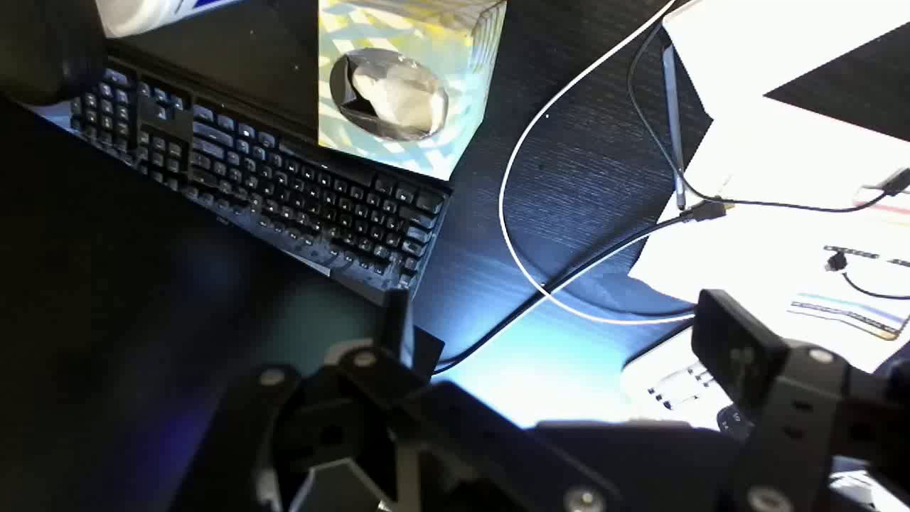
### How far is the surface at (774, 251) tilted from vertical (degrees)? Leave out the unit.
89

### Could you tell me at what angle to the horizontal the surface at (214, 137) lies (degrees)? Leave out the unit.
8

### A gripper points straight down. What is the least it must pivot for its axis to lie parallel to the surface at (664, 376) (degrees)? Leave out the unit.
64

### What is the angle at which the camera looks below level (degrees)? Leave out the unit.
51

